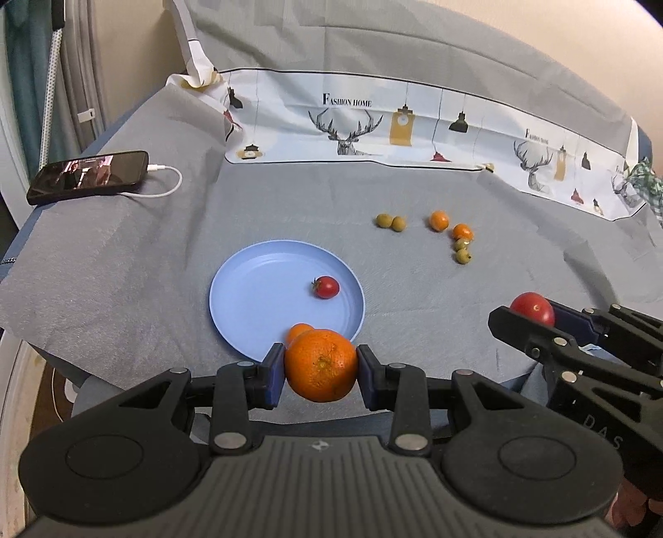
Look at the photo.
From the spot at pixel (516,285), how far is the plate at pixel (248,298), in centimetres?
46.8 centimetres.

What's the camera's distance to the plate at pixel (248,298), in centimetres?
39.7 centimetres.

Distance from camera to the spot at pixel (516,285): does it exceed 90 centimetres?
Nope.

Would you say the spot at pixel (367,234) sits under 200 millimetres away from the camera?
Nope.

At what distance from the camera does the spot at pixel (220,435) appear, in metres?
0.062 metres.

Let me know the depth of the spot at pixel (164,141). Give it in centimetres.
38.3 centimetres.

